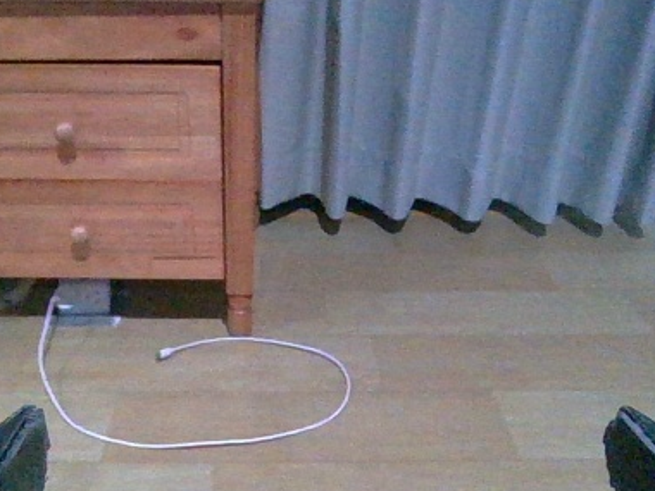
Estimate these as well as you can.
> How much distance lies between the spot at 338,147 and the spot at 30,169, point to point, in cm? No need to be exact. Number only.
46
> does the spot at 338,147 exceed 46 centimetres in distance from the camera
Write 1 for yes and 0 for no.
1
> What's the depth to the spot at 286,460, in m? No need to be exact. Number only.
0.83
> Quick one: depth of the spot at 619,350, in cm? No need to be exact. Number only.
107
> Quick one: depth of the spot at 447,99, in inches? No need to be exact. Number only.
43
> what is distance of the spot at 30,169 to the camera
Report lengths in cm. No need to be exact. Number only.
86
